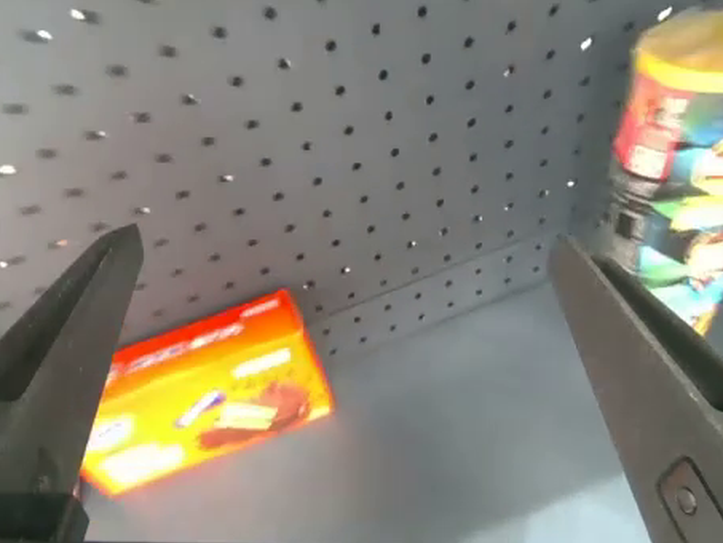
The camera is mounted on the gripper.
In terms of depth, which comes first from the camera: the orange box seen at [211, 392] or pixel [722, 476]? Pixel [722, 476]
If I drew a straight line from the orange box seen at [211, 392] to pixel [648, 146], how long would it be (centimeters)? 28.2 centimeters
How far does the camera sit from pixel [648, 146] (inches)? 11.3 inches
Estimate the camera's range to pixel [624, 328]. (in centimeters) 10.0 centimeters
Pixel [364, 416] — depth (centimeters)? 37.2 centimeters
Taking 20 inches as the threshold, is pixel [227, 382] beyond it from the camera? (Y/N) N
